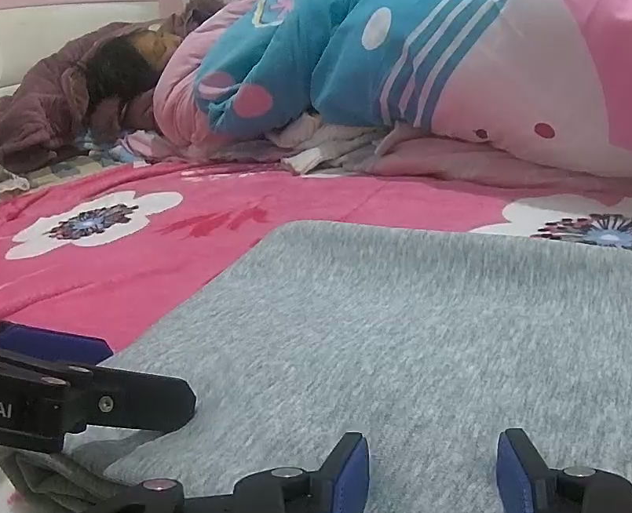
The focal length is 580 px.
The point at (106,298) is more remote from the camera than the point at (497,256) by 18.8 centimetres.
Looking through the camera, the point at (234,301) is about 26.0 centimetres away.
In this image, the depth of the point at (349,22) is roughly 75.3 centimetres.
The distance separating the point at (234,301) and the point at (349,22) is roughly 60.2 centimetres.
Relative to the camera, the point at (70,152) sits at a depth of 116.0 centimetres.
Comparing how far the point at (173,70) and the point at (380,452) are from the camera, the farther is the point at (173,70).
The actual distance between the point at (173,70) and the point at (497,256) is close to 96.6 centimetres.
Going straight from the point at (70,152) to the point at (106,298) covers 83.6 centimetres.
